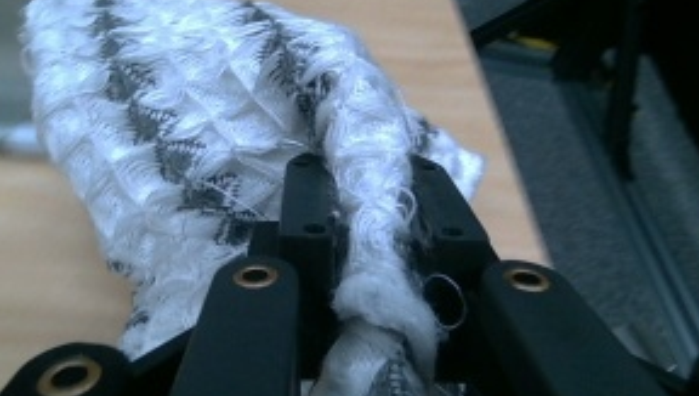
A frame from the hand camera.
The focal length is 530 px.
Question: What distance is the spot at pixel x=268, y=312 from the camera at? No need to be exact. Write numbers in words.
Answer: sixty-five millimetres

Question: What distance is the spot at pixel x=607, y=69 from the camera at? No need to be exact. Write numbers in words.
Answer: one thousand four hundred thirteen millimetres

Question: What distance is the spot at pixel x=139, y=207 from the camera at? No need to be exact. Write numbers in words.
Answer: one hundred five millimetres

Question: What distance is the spot at pixel x=326, y=360 from the camera at? No need to be exact. Write numbers in words.
Answer: seventy-six millimetres

Question: What distance is the spot at pixel x=433, y=377 from the camera at? No need to be exact. Write numbers in words.
Answer: seventy-nine millimetres

Question: What distance is the spot at pixel x=377, y=336 from the camera at? No need to be exact. Write numbers in words.
Answer: seventy-six millimetres

